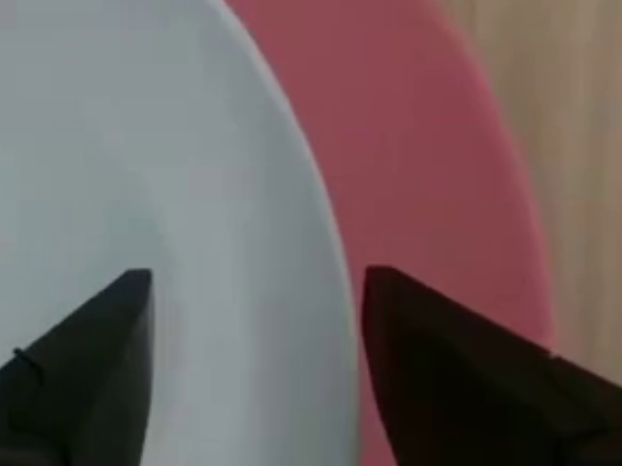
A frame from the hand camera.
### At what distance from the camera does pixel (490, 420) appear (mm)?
74 mm

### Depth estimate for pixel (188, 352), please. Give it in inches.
5 in

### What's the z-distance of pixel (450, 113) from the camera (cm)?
14 cm

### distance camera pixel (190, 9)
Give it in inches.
4 in

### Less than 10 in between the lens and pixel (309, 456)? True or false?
True

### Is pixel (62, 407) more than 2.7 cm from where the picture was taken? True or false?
True

